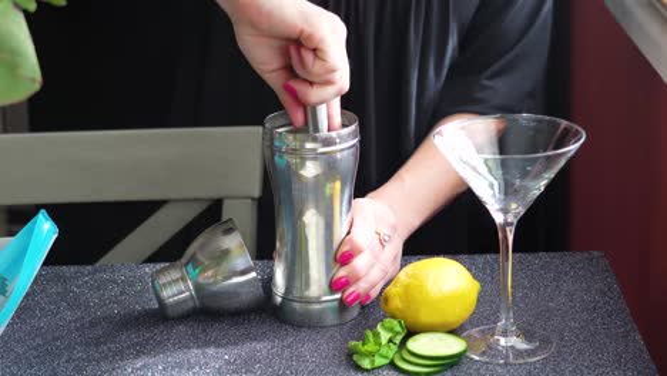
Prompt: Please identify which of the spot at (64, 145) and the green herb sprig is nearest the camera.
Response: green herb sprig

Prompt: Depth estimate for the yellow lemon, please. I need it in metres.
Response: 1.28

Prompt: How far does the cucumber slice @ (436, 345) lie from the point of view of this shot? I need it in metres.
Response: 1.25

Prompt: How far off is the martini glass from whoever took this picture? I need it in metres.
Response: 1.24

